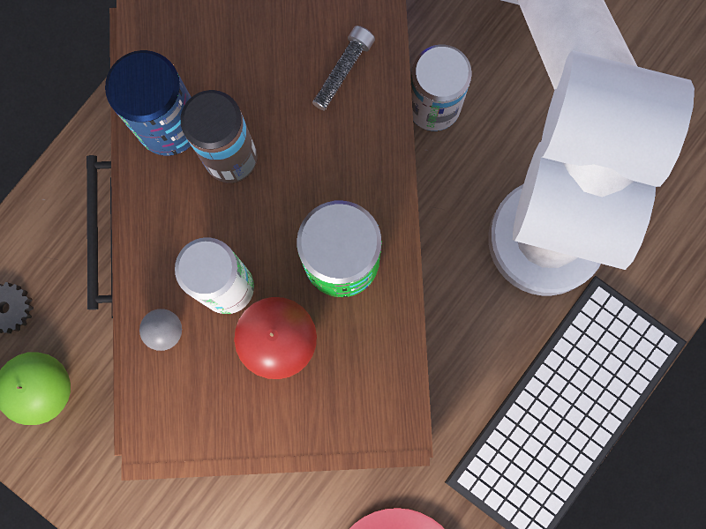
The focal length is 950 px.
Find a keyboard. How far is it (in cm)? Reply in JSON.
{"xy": [566, 411], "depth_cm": 109.9}
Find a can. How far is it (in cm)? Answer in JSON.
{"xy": [214, 275], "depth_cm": 80.0}
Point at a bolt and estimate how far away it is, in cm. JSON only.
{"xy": [344, 64], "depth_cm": 94.7}
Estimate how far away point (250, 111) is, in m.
0.960
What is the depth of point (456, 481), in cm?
109.1
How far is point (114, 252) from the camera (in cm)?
95.7
